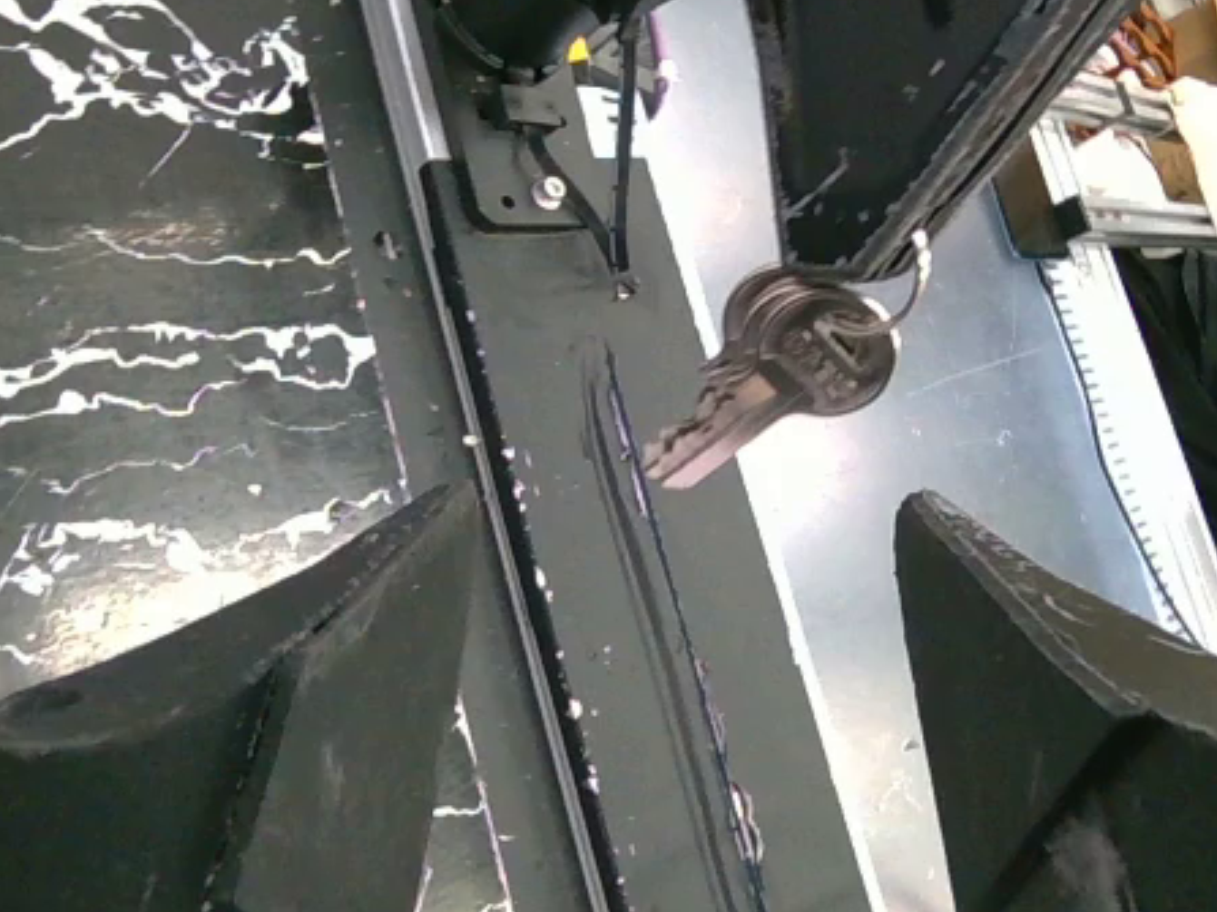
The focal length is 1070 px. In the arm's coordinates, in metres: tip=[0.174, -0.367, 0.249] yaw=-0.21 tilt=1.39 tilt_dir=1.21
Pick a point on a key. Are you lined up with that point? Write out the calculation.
Key: at (812, 349)
Spot straight below the gripper: (193, 724)
Error right in the picture ~ 0.001 m
Error up in the picture ~ 0.016 m
Picture right, in the arm's axes = (cos(yaw), sin(yaw)) = (cos(-0.21), sin(-0.21)) = (0.978, -0.208)
Picture up, in the arm's axes = (-sin(yaw), cos(yaw)) = (0.208, 0.978)
Move = error right * picture right + error up * picture up = 0.001 * (0.978, -0.208) + 0.016 * (0.208, 0.978) = (0.004, 0.015) m
New position = tip + move = (0.174, -0.367) + (0.004, 0.015) = (0.178, -0.352) m
Distance to move = sqrt(0.004**2 + 0.015**2) = 0.016 m
Lined up (within 0.02 m)? 0.016 < 0.02, so yes
